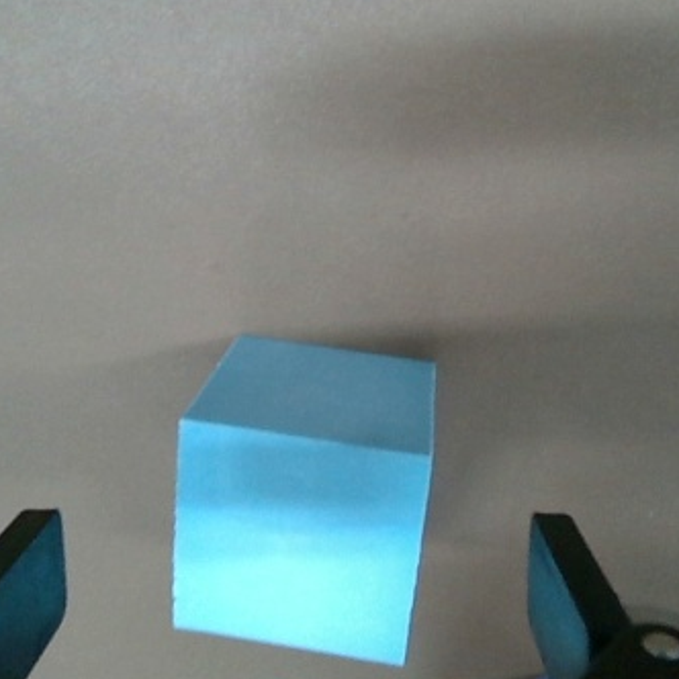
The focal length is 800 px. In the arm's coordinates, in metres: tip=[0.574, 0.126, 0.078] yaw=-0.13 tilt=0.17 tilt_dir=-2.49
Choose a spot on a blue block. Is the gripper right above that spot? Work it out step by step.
Blue block: at (301, 526)
Going straight down, the gripper lands at: (311, 515)
Error right in the image ≈ -0.003 m
Error up in the image ≈ -0.002 m
Image right, in the arm's axes = (cos(yaw), sin(yaw)) = (cos(-0.13), sin(-0.13)) = (0.992, -0.130)
Image up, in the arm's axes = (-sin(yaw), cos(yaw)) = (0.130, 0.992)
Move = error right · image right + error up · image up = -0.003 · (0.992, -0.130) + (-0.002) · (0.130, 0.992) = (-0.003, -0.002) m
New position = tip + move = (0.574, 0.126) + (-0.003, -0.002) = (0.571, 0.124) m
Distance to move = √((-0.003)² + (-0.002)²) = 0.004 m
Lined up (within 0.02 m)? 0.004 < 0.02, so yes
